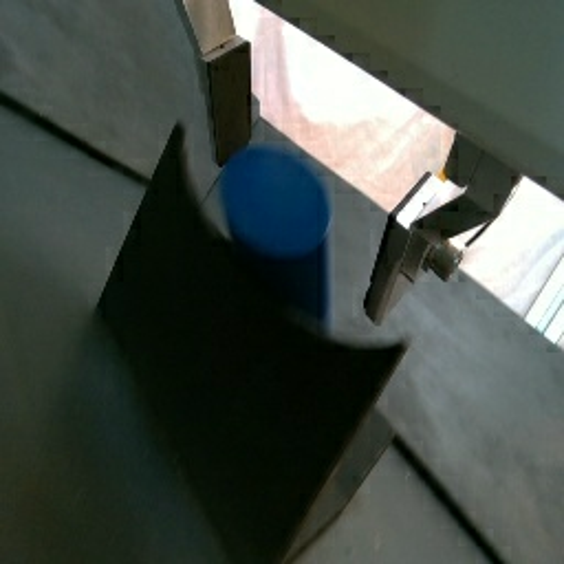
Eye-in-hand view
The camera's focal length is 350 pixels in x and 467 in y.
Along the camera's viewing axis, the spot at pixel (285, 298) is 121 mm out.
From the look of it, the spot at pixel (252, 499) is 110 mm from the camera.
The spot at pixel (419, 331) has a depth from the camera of 359 mm.
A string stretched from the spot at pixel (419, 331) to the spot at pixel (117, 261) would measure 303 mm.
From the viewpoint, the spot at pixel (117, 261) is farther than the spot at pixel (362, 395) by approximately 64 mm.
